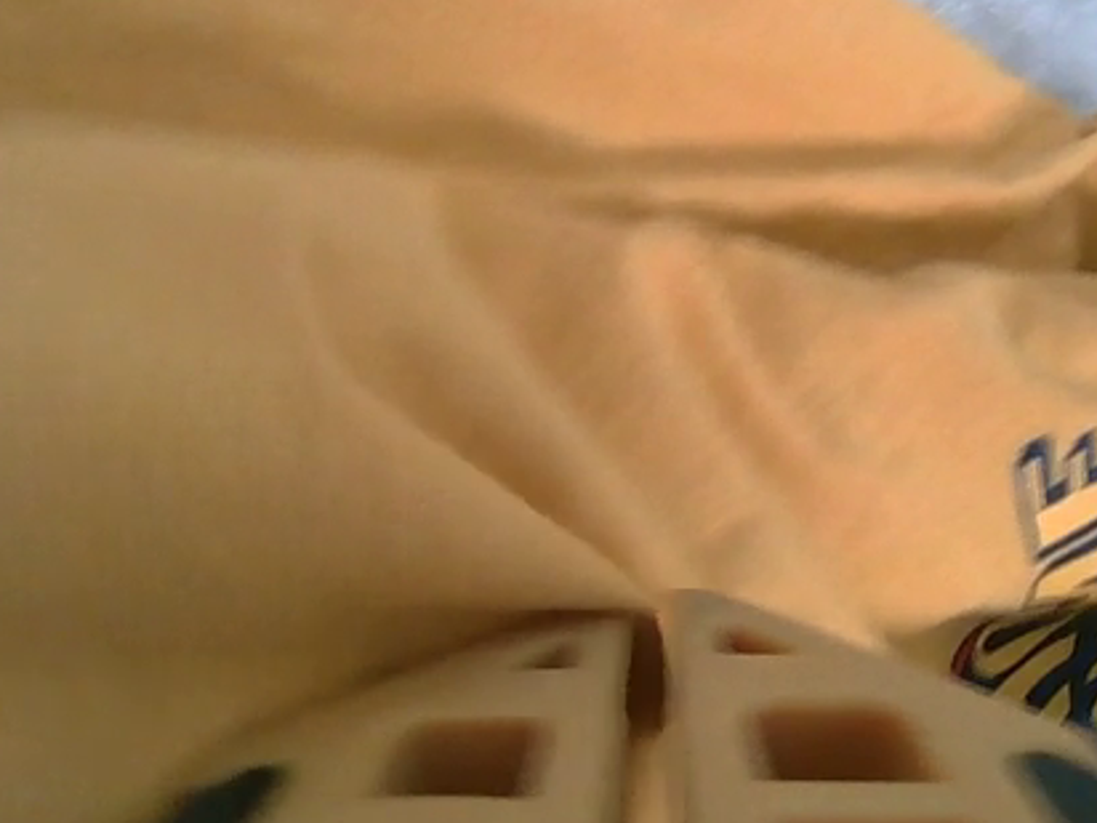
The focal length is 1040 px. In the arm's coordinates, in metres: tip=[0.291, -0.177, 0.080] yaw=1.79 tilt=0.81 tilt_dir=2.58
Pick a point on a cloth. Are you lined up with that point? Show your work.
Cloth: pixel (491, 75)
Spot straight below the gripper: (390, 546)
Offset right in the image ≈ 0.013 m
Offset up in the image ≈ 0.066 m
Image right, in the arm's axes = (cos(yaw), sin(yaw)) = (cos(1.79), sin(1.79)) = (-0.217, 0.976)
Image up, in the arm's axes = (-sin(yaw), cos(yaw)) = (-0.976, -0.217)
Move = offset right × image right + offset up × image up = 0.013 × (-0.217, 0.976) + 0.066 × (-0.976, -0.217) = (-0.067, -0.002) m
New position = tip + move = (0.291, -0.177) + (-0.067, -0.002) = (0.224, -0.179) m
Distance to move = √((-0.067)² + (-0.002)²) = 0.067 m
Lined up (within 0.02 m)? 0.067 ≥ 0.02, so no
